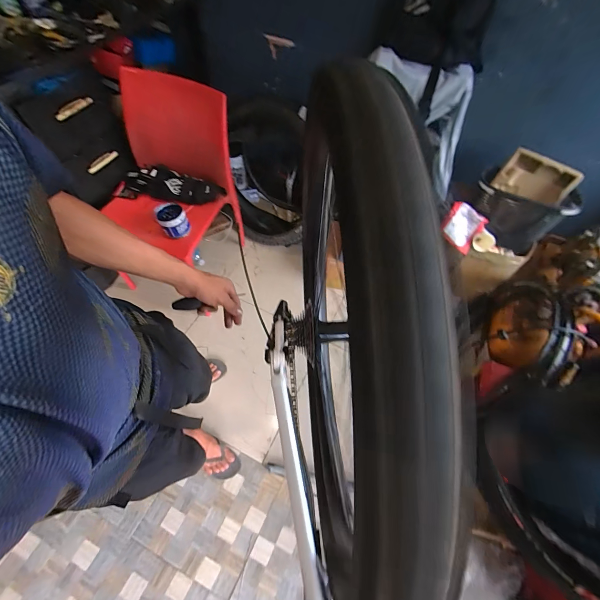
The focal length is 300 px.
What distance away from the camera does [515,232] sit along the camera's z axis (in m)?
1.188

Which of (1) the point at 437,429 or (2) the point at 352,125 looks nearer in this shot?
(1) the point at 437,429

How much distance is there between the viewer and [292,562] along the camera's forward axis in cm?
106.4

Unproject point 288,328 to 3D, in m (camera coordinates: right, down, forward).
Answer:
(-0.019, 0.045, 0.484)

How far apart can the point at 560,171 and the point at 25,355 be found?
4.913 feet

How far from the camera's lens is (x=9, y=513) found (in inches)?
8.56

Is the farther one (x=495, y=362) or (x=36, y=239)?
(x=495, y=362)

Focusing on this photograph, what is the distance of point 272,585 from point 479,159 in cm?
190.9

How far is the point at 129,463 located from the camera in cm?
47.8

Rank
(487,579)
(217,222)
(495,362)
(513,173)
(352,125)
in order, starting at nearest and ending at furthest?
(352,125) → (487,579) → (513,173) → (495,362) → (217,222)

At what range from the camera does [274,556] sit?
1.067 metres

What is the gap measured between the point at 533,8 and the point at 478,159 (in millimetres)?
562

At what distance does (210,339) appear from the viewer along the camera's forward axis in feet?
4.736

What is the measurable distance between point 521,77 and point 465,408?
1233 mm

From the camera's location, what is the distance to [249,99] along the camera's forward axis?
144.1cm

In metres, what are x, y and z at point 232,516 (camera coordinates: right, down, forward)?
(-0.245, 0.792, 1.112)

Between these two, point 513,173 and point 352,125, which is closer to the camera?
point 352,125

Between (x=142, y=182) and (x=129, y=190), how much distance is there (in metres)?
0.061

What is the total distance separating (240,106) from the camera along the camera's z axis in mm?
1449

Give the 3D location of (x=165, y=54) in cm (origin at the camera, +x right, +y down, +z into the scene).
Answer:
(-61.3, -112.3, 138.7)

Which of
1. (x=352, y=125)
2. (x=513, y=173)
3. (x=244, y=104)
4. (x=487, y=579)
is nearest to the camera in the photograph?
(x=352, y=125)

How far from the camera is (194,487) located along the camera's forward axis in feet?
3.743

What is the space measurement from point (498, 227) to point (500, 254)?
0.129 meters
